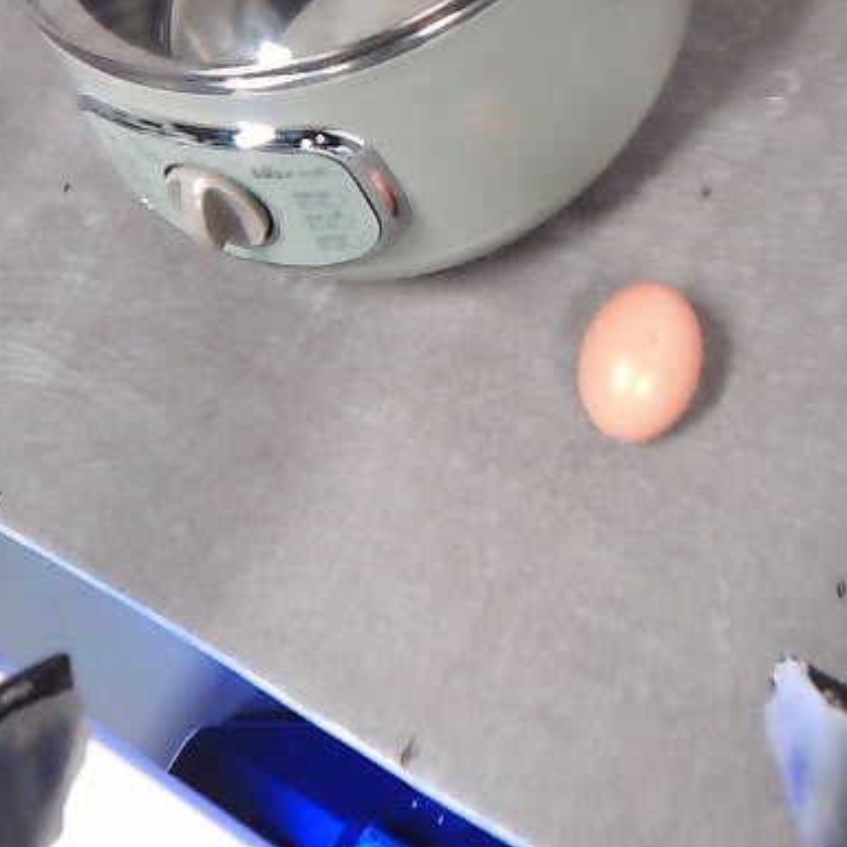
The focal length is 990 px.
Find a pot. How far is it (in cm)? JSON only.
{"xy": [457, 118], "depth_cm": 31.7}
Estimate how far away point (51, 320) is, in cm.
46.2
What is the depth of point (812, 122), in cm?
39.9
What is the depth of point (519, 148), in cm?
34.2
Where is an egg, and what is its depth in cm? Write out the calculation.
Pixel: (638, 362)
Endpoints: (640, 283), (640, 442)
Size in the image = 442 - 283 = 159 px
Actual size ≈ 5.8 cm
Distance from the camera = focal length × actual size / size in the image = 990 × 5.8 / 159 = 36.1 cm
